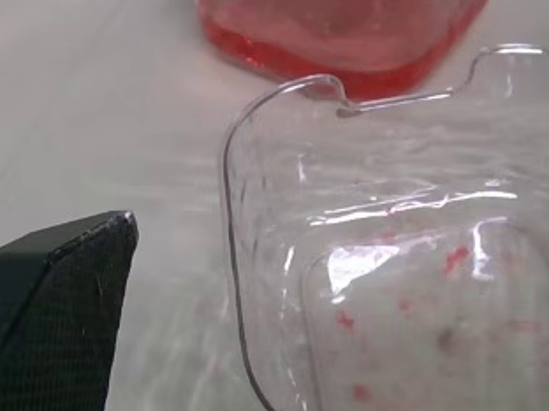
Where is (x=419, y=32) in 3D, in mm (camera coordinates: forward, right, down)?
(331, 71, -84)

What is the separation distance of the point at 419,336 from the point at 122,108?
8.07 inches

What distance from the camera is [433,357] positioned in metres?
0.27

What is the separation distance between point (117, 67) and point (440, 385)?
0.26 metres

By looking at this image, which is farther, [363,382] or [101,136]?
[101,136]

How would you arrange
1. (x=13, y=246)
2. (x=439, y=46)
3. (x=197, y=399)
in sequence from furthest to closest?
(x=439, y=46)
(x=197, y=399)
(x=13, y=246)

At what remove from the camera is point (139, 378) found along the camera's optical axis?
26.8 cm

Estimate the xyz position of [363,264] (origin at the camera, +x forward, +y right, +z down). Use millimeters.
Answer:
(296, 38, 25)

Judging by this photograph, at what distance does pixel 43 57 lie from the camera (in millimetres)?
418

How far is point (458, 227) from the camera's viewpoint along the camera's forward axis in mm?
304

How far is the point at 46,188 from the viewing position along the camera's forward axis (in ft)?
1.13

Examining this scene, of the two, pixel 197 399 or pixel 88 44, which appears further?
pixel 88 44

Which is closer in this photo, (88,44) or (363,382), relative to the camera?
(363,382)

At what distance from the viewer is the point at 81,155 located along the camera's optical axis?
0.36m

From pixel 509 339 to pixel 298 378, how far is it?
83mm

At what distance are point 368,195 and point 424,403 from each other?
10.1 centimetres

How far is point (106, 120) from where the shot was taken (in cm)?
37.5

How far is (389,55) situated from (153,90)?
0.13 metres

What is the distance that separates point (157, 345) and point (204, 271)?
0.124 ft

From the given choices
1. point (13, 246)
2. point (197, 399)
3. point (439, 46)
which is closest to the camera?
point (13, 246)

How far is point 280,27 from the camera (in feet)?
1.13

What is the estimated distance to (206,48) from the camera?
0.41 meters

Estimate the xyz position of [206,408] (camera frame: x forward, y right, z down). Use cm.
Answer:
(25.7, -2.4, 7.4)
